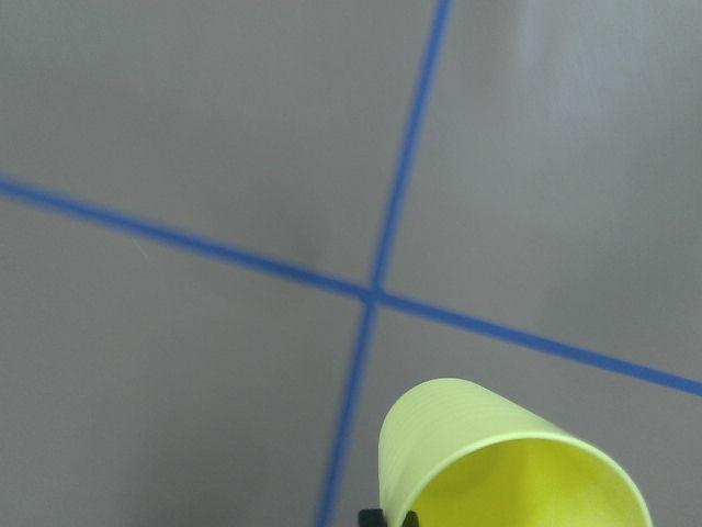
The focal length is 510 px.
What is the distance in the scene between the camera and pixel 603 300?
0.383m

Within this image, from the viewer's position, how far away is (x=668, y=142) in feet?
1.311

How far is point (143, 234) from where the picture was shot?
1.116 ft

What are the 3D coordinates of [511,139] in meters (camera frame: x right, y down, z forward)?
(0.120, -0.095, 0.381)

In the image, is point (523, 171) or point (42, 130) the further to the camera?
point (523, 171)

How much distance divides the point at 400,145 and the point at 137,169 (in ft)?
0.599

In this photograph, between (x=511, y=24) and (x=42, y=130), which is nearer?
(x=42, y=130)

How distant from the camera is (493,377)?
367 millimetres

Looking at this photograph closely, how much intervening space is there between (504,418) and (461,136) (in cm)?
24.9

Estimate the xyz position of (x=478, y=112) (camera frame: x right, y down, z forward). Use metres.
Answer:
(0.095, -0.114, 0.379)

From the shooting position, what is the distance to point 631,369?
1.255 feet

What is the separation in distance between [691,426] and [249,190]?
1.227 feet

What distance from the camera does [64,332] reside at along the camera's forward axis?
0.329m

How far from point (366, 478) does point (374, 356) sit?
0.083 m

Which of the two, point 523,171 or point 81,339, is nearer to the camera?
point 81,339

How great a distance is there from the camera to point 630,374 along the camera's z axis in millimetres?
382

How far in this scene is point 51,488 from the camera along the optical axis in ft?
1.056

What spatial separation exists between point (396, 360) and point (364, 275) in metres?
0.064

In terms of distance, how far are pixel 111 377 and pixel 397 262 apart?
206mm

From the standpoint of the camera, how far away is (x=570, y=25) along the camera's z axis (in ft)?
1.293

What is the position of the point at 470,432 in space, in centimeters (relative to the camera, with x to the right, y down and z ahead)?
(3.8, 5.3, 16.3)
